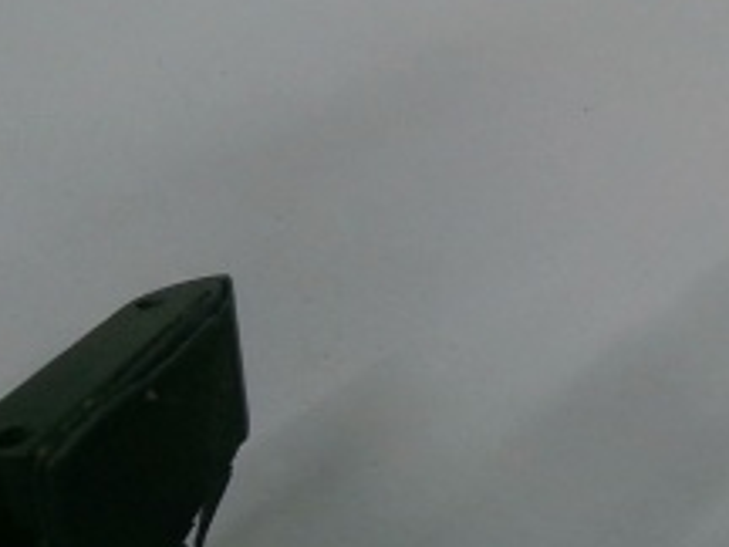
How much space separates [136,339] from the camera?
79mm

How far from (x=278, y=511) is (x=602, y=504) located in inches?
1.98

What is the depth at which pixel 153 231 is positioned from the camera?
0.145 meters

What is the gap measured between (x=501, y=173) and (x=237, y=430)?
0.245ft

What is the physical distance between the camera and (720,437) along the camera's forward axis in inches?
4.43

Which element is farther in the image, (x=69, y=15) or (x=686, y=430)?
(x=69, y=15)

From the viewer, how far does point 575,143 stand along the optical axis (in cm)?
14.3

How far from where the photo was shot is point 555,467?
4.50 inches

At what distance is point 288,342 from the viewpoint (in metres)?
0.131

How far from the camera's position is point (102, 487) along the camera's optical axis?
0.069m

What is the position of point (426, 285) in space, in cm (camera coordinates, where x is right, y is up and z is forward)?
(1.2, -0.2, 13.2)

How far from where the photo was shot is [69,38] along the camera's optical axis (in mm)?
171

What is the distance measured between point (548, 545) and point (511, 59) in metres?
0.099

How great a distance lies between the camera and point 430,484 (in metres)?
0.116

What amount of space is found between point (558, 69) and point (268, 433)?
0.094 metres

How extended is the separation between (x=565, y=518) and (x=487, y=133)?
0.076m

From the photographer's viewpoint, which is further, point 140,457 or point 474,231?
point 474,231

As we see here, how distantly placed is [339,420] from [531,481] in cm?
3.3

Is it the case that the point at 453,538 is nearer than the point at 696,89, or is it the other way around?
the point at 453,538

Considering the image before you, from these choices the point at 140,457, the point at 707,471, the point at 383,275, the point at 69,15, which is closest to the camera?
the point at 140,457

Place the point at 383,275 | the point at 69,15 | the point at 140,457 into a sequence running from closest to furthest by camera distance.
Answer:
the point at 140,457 → the point at 383,275 → the point at 69,15

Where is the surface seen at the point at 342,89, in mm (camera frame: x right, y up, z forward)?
(-4, 38, 156)

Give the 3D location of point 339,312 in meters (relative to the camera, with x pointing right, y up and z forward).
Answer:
(-0.004, -0.007, 0.132)
